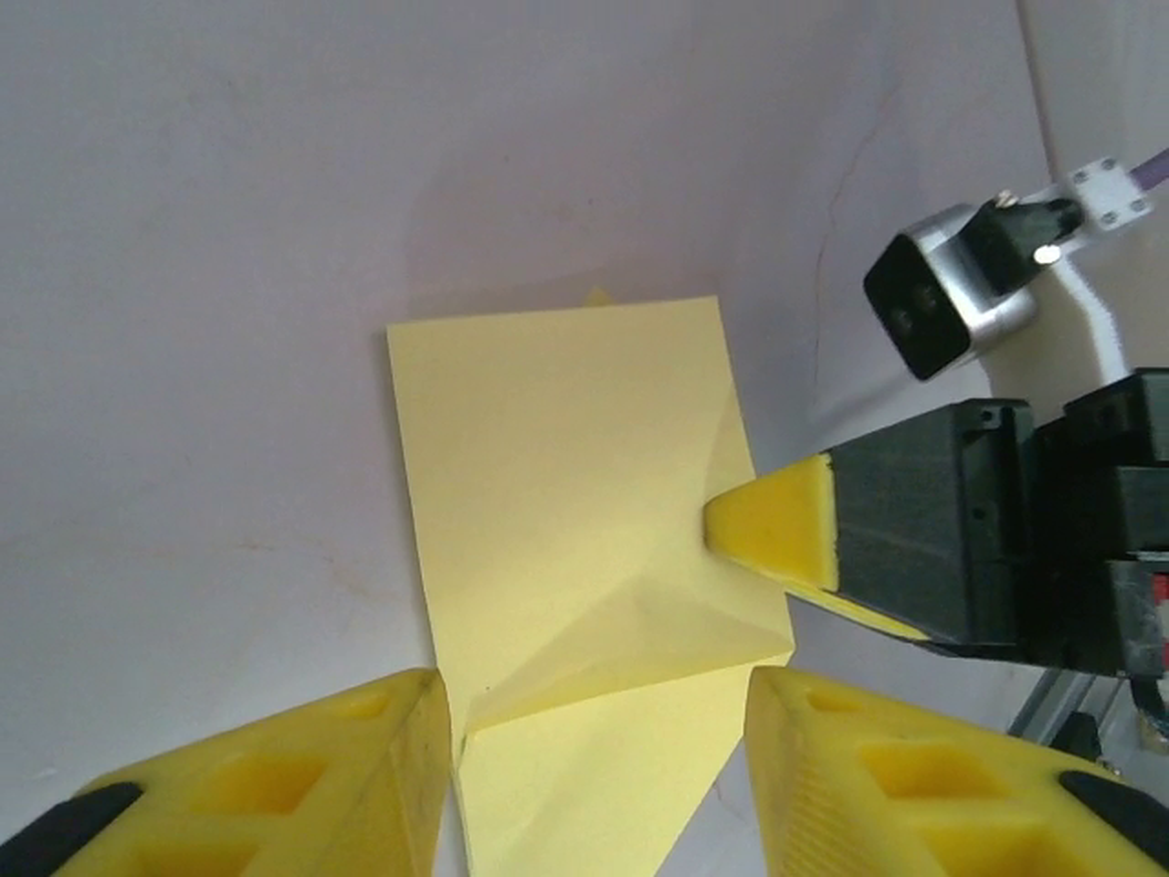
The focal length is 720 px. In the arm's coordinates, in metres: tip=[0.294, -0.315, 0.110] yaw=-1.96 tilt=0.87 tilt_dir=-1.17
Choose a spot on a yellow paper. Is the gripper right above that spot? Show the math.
Yellow paper: pixel (570, 437)
Spot straight below the gripper: (339, 632)
Gap right in the picture ≈ 0.056 m
Gap up in the picture ≈ 0.047 m
Picture right, in the arm's axes = (cos(yaw), sin(yaw)) = (cos(-1.96), sin(-1.96)) = (-0.379, -0.925)
Picture up, in the arm's axes = (-sin(yaw), cos(yaw)) = (0.925, -0.379)
Move = gap right × picture right + gap up × picture up = 0.056 × (-0.379, -0.925) + 0.047 × (0.925, -0.379) = (0.022, -0.070) m
New position = tip + move = (0.294, -0.315) + (0.022, -0.070) = (0.316, -0.385) m
Distance to move = √(0.022² + (-0.070)²) = 0.073 m
Lined up (within 0.02 m)? 0.073 ≥ 0.02, so no
